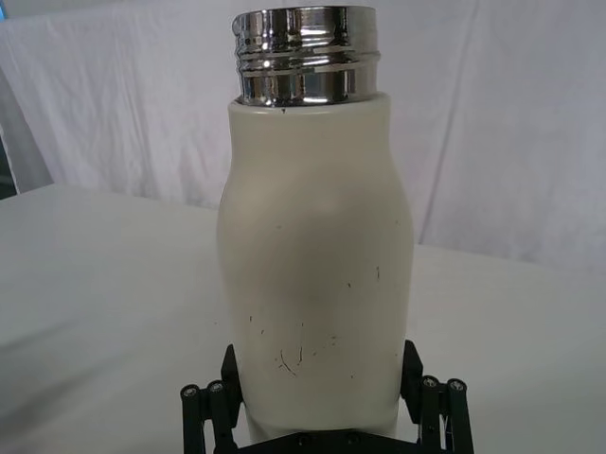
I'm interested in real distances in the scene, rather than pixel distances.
Input: Give me the direct distance from point 418,267 to point 94,294.
Output: Point 418,267 and point 94,294 sit about 35.8 cm from each other.
Input: Can you tell how far point 577,340 is from the camera?
Output: Point 577,340 lies at roughly 30.3 cm from the camera.
Input: Determine whether point 516,160 or point 552,380 is closer to the camera.
Output: Checking point 516,160 against point 552,380, the one with less depth is point 552,380.
Input: For point 430,140 and point 420,291, whose distance to the camera is larger?
Output: Seen from the camera, of point 430,140 and point 420,291 the further one is point 430,140.
Input: depth of point 418,267
Output: The scene depth at point 418,267 is 41.9 cm.
Input: What's the range from the camera to point 94,294?
Output: In camera coordinates, point 94,294 has a depth of 40.1 cm.
